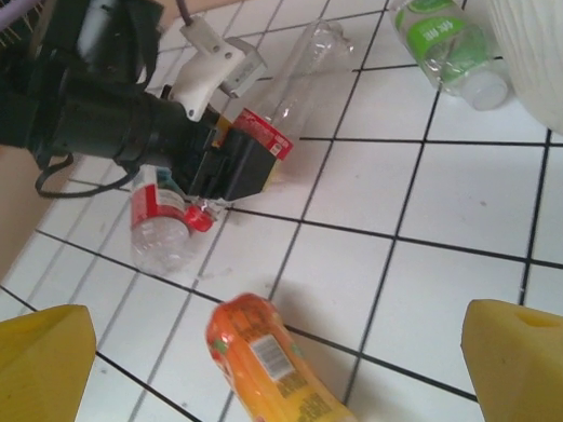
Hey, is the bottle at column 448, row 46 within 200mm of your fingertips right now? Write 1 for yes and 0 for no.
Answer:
0
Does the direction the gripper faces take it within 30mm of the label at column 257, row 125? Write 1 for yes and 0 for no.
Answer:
0
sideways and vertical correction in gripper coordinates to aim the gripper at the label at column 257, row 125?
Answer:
left: 13mm, down: 75mm
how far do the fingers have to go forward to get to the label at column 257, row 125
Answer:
roughly 317mm
